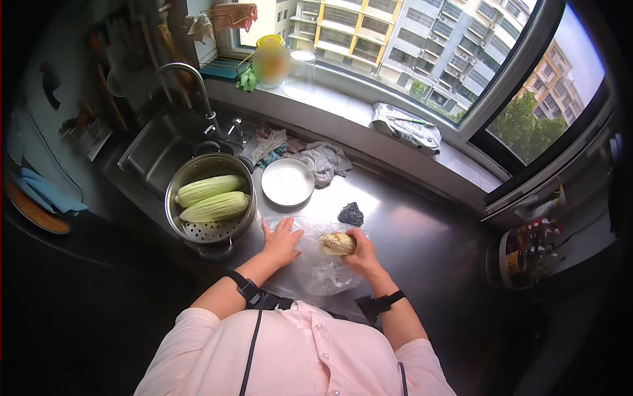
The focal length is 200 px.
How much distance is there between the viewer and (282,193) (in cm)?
64.3

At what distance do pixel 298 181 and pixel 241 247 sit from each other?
288mm

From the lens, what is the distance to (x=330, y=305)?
1.957 feet

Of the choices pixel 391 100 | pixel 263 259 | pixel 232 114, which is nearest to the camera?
pixel 263 259

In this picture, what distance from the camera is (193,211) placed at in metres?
0.45

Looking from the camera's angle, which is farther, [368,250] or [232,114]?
[232,114]

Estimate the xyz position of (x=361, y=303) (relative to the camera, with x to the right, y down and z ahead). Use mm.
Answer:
(113, 277, 418)

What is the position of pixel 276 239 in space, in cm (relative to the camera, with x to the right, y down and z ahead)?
(-9.2, 13.0, 48.3)

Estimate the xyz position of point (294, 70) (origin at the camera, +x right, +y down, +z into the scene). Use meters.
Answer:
(-0.069, -0.408, 0.633)

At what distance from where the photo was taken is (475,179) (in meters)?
0.60

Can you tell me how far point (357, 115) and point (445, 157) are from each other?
35.5 cm

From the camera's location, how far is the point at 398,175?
758mm

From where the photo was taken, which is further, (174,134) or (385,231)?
(174,134)

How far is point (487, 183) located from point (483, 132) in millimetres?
208

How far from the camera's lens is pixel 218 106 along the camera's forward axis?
0.75 metres

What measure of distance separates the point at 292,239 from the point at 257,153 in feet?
1.15

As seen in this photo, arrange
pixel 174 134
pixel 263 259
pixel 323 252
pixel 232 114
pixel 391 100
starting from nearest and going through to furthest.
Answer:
pixel 263 259 < pixel 323 252 < pixel 391 100 < pixel 232 114 < pixel 174 134

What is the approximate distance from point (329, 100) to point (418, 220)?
1.912 feet

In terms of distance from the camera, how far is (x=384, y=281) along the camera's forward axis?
1.314ft

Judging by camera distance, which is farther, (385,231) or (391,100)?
(385,231)

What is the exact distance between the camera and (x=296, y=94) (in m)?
0.66

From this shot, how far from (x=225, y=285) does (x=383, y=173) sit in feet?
2.20

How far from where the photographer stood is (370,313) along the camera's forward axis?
400mm
